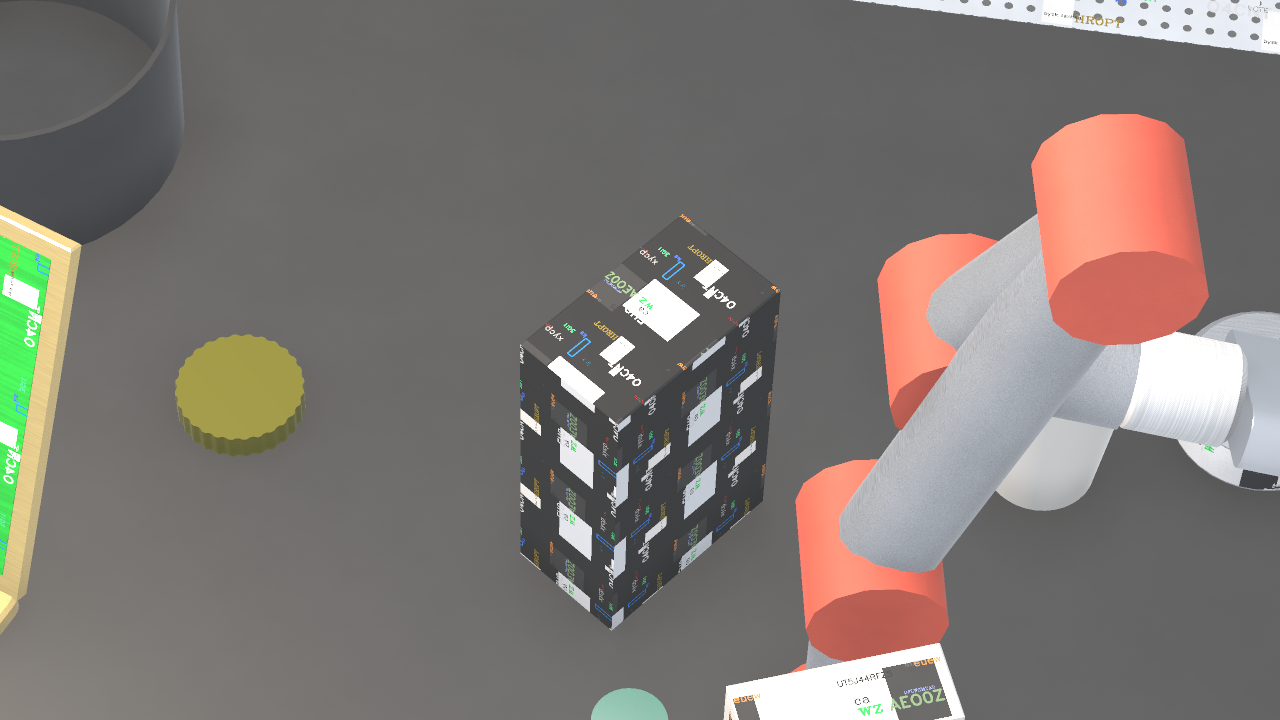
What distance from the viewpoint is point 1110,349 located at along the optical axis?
5.305ft

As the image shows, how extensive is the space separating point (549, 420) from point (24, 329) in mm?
233

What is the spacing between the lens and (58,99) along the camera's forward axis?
6.671ft

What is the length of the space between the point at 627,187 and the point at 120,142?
25.3cm

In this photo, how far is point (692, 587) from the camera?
1.879 metres

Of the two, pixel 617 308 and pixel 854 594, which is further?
pixel 617 308

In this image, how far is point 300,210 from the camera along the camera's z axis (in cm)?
200.1

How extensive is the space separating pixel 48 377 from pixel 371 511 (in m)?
0.188

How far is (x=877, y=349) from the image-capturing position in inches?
77.18

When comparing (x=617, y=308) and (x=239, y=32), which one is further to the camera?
(x=239, y=32)

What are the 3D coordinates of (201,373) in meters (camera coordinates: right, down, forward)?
(-0.207, 0.006, 1.926)

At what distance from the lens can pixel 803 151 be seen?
2030mm

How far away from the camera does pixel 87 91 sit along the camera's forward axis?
2037 millimetres

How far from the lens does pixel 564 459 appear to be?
178.9cm

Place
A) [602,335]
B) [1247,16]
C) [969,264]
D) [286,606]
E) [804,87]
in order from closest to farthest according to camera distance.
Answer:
[969,264] → [602,335] → [286,606] → [804,87] → [1247,16]

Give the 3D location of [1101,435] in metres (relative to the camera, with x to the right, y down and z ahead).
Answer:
(0.211, 0.034, 1.858)

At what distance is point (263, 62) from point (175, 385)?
202 millimetres
